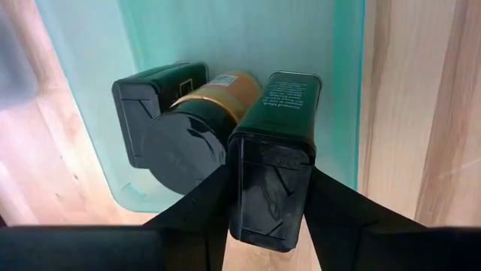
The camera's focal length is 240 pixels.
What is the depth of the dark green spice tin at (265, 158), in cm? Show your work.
True span ≈ 3.0 cm
Edges: (227, 154), (313, 165)
Span in the image = √((313 - 227)² + (165 - 154)²) = 87 px
Distance = focal length × true span / span in the image = 240 × 3.0 / 87 = 8.3 cm
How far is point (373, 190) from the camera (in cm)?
22.2
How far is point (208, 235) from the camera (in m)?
0.065
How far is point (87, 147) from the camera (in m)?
0.270
